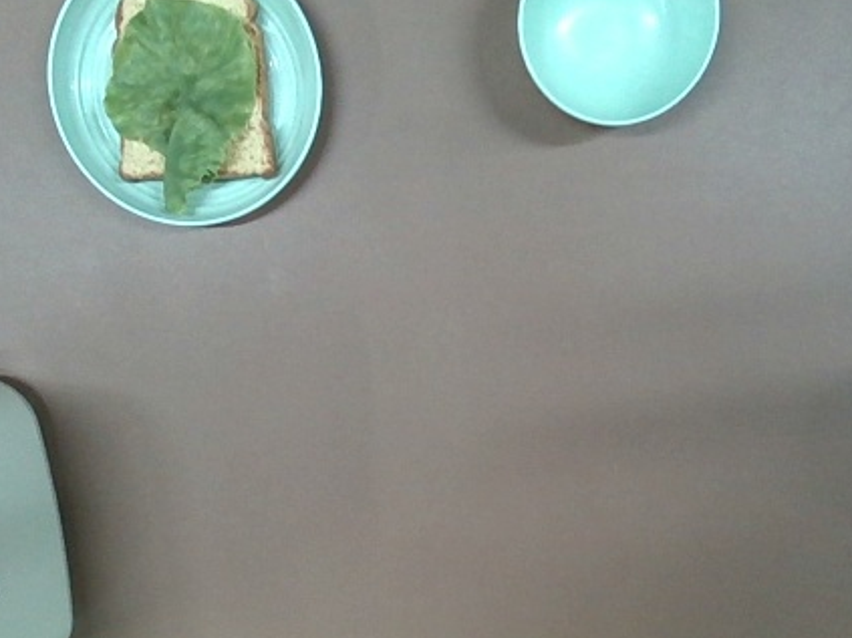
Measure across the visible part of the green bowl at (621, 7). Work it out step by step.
Real size: about 13.4 cm
Opposite edges: (518, 19), (718, 19)
Size in pixels = 718 - 518 = 200 px
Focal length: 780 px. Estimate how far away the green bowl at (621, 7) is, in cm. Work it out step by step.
Distance from the camera = focal length * real size / size in pixels = 780 * 13.4 / 200 = 52.3 cm
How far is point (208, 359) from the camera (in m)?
0.629
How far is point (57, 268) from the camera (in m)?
0.614
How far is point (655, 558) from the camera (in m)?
0.658
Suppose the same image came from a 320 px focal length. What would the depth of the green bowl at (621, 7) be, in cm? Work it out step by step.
Distance from the camera = focal length * real size / size in pixels = 320 * 13.4 / 200 = 21.4 cm
